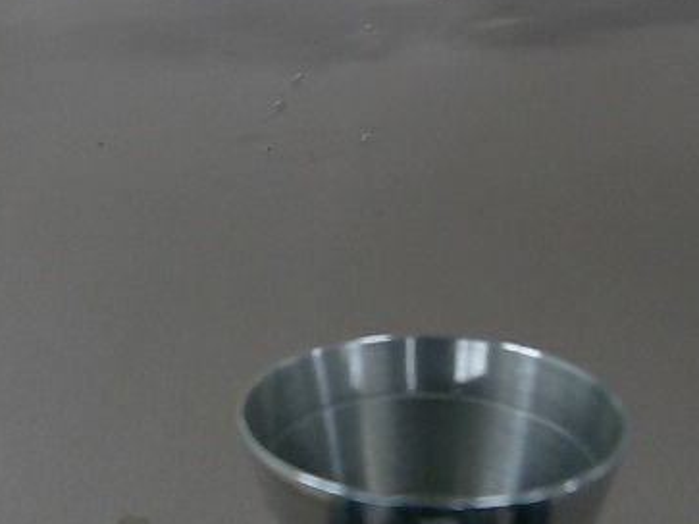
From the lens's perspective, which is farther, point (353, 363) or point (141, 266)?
point (141, 266)

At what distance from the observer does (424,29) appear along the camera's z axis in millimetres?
526

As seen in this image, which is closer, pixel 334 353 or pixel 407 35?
pixel 334 353

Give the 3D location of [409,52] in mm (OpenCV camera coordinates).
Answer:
(34, -120, 509)

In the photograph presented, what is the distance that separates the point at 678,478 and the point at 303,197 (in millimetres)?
210

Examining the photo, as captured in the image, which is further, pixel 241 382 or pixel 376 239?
pixel 376 239

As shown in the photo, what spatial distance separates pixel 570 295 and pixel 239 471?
147mm

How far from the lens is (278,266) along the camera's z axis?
0.40m

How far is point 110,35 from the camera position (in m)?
0.57

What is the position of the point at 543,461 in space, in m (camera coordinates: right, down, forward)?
(0.026, 0.027, 0.121)

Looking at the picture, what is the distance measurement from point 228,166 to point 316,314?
117mm

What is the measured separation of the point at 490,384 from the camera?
128 millimetres

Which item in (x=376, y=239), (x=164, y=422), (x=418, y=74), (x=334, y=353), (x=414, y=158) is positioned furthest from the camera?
(x=418, y=74)

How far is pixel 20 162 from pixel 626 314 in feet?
1.05

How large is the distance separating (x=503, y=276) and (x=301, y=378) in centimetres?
26.0

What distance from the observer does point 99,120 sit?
499 mm

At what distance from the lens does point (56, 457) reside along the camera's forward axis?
13.26 inches

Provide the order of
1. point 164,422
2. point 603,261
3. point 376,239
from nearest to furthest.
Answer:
point 164,422 < point 603,261 < point 376,239

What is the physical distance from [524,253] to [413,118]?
11.5 centimetres

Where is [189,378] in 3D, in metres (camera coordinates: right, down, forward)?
(-0.063, 0.046, 0.356)

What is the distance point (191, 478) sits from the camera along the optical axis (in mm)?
323

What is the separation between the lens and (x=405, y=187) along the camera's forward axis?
0.42 meters

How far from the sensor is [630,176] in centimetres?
41.0
